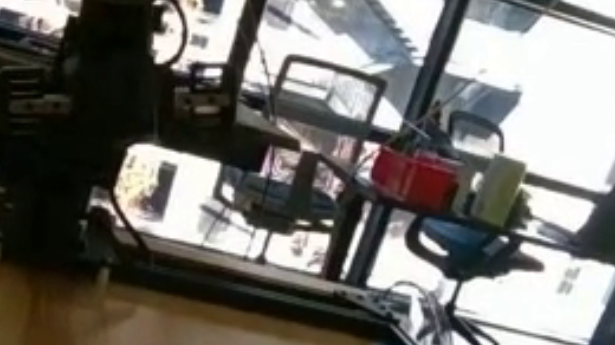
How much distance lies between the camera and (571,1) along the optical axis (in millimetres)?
3949

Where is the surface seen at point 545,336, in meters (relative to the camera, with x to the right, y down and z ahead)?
(1.135, 0.813, 3.945)

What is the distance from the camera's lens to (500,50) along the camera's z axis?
3.886m

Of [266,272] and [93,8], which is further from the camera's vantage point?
[266,272]

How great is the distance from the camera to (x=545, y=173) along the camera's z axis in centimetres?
400.1

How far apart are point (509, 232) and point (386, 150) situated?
47.5 cm

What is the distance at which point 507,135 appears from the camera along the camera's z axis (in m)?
3.937

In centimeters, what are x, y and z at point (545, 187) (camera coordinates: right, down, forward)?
(111.7, 9.0, 399.6)

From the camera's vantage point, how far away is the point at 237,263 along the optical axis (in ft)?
2.912

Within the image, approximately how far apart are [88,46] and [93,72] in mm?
21

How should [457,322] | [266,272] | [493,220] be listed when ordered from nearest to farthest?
1. [266,272]
2. [493,220]
3. [457,322]

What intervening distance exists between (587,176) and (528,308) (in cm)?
70.1

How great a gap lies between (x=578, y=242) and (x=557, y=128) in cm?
128.4

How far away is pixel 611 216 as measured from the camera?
9.322 feet

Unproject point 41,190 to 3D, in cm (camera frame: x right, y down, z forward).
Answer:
(-25.5, 1.5, 70.9)

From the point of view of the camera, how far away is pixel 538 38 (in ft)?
12.863

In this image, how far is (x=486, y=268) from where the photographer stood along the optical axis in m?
3.359

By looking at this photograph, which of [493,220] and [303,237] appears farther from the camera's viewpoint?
[303,237]

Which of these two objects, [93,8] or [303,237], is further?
[303,237]

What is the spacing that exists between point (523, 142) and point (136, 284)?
11.244ft

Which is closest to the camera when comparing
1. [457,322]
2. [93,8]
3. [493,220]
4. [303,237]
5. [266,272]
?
[93,8]

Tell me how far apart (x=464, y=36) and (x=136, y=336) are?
3.413 m

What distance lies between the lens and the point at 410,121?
370.1 cm
